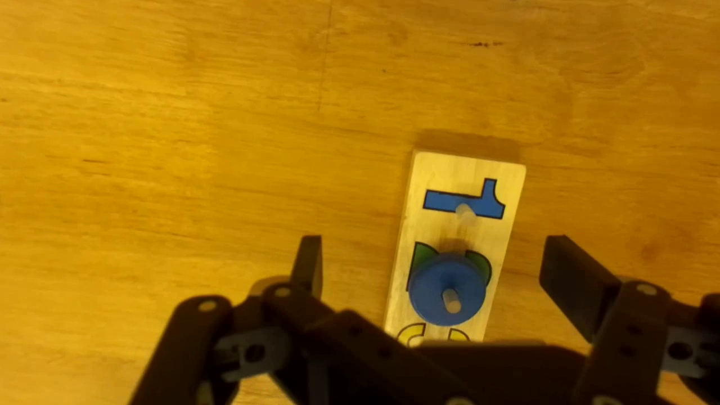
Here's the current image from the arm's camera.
> Say the depth of the blue disk at (431, 296).
A. 63mm B. 212mm C. 34mm D. 115mm
B. 212mm
> how far is it pixel (47, 72) to the wooden rack at (449, 169)
A. 374mm B. 199mm
B. 199mm
> distance from camera to the wooden rack at (449, 169)?
A. 203mm B. 304mm C. 683mm D. 456mm
A. 203mm
> Is it more than 100mm from the camera to pixel (626, 237)?
A. Yes B. No
A. Yes
